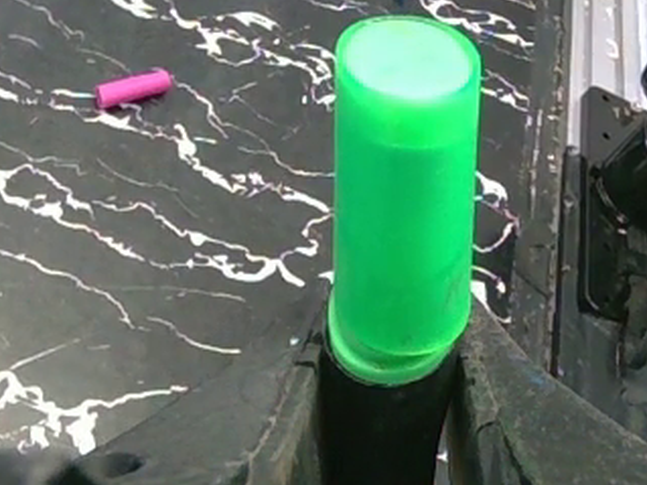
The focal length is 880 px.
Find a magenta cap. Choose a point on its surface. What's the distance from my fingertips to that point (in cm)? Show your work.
Where the fingertips would meet: at (389, 298), depth ≈ 14.9 cm
Magenta cap: at (142, 84), depth ≈ 46.4 cm
Forward = object depth − fingertip depth = 46.4 − 14.9 = 31.5 cm
Right of the fingertips ≈ -13.6 cm
Down from the fingertips ≈ -7.5 cm
Total distance = √(forward² + right² + down²) = √(31.5² + (-13.6)² + (-7.5)²) = 35.1 cm
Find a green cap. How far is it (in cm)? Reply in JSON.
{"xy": [404, 57], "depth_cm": 8.7}
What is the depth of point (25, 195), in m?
0.41
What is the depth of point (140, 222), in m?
0.43
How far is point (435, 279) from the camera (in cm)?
9.7
